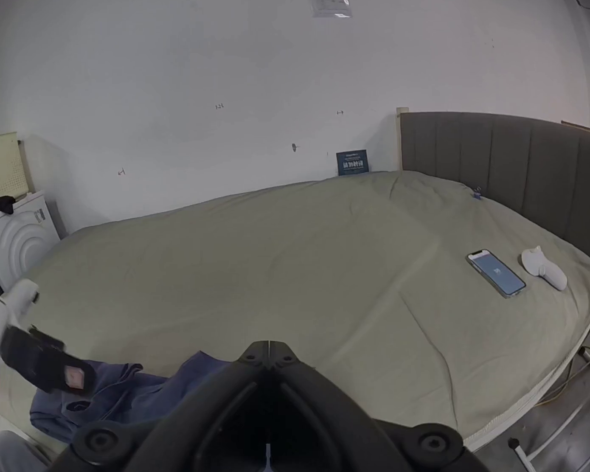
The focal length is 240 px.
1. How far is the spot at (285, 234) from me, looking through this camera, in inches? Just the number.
25.9
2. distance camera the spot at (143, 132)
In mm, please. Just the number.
1035
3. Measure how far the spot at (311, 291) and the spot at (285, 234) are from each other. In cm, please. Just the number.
25.4
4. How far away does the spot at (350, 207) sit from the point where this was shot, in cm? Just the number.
77.4
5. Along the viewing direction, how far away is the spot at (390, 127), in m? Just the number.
1.216
